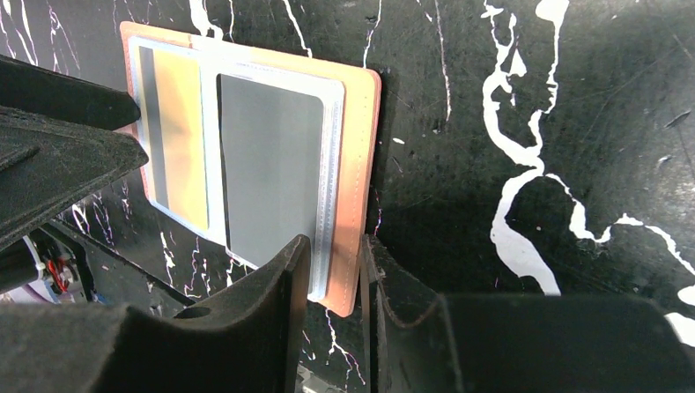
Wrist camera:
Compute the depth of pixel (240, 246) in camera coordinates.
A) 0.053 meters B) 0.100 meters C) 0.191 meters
C) 0.191 meters
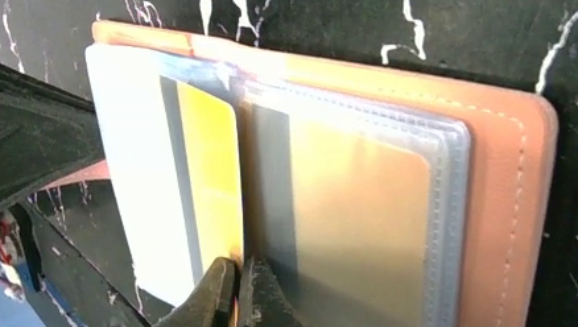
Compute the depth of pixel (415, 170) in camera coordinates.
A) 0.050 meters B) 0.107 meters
B) 0.107 meters
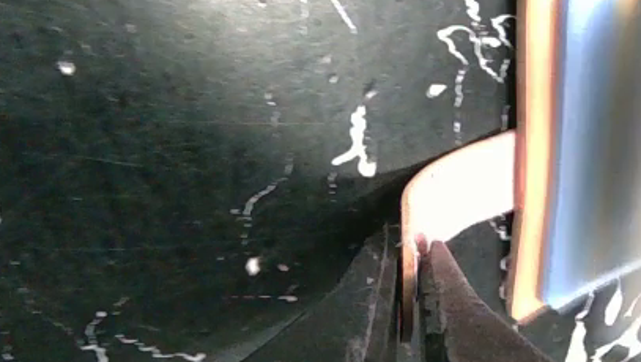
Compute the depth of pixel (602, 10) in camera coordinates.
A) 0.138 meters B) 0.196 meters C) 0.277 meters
A) 0.138 meters
